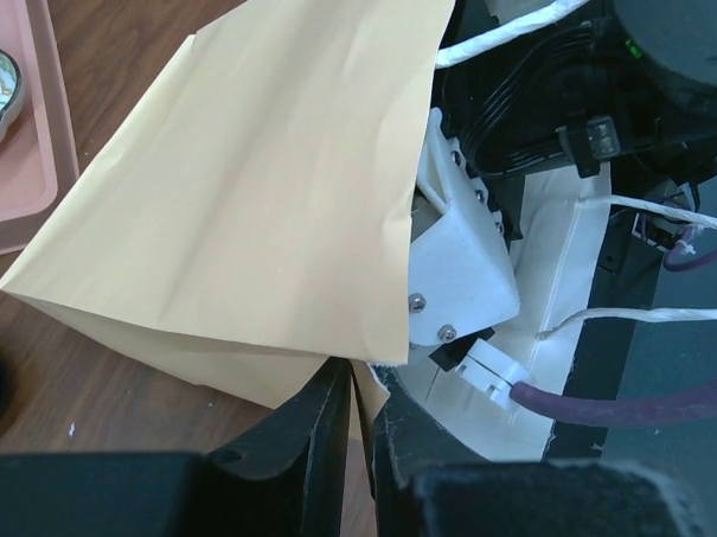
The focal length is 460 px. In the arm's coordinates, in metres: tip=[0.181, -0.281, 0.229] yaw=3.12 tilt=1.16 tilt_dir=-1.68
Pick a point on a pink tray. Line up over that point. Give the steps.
Pink tray: at (38, 151)
Where the gripper would land: (315, 404)
Error right in the image ≈ -0.211 m
Error up in the image ≈ 0.173 m
Image right, in the arm's axes = (cos(yaw), sin(yaw)) = (cos(3.12), sin(3.12)) = (-1.000, 0.022)
Image up, in the arm's axes = (-sin(yaw), cos(yaw)) = (-0.022, -1.000)
Move = error right × image right + error up × image up = -0.211 × (-1.000, 0.022) + 0.173 × (-0.022, -1.000) = (0.207, -0.178) m
New position = tip + move = (0.181, -0.281) + (0.207, -0.178) = (0.388, -0.459) m
Length of the move = √(0.207² + (-0.178)²) = 0.273 m
Lined up before moving (within 0.02 m)? 0.273 ≥ 0.02, so no
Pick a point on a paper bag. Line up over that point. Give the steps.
Paper bag: at (228, 245)
Where the gripper would land: (315, 404)
Error right in the image ≈ -0.043 m
Error up in the image ≈ 0.032 m
Image right, in the arm's axes = (cos(yaw), sin(yaw)) = (cos(3.12), sin(3.12)) = (-1.000, 0.022)
Image up, in the arm's axes = (-sin(yaw), cos(yaw)) = (-0.022, -1.000)
Move = error right × image right + error up × image up = -0.043 × (-1.000, 0.022) + 0.032 × (-0.022, -1.000) = (0.042, -0.033) m
New position = tip + move = (0.181, -0.281) + (0.042, -0.033) = (0.223, -0.314) m
Length of the move = √(0.042² + (-0.033)²) = 0.053 m
Lined up before moving (within 0.02 m)? 0.053 ≥ 0.02, so no
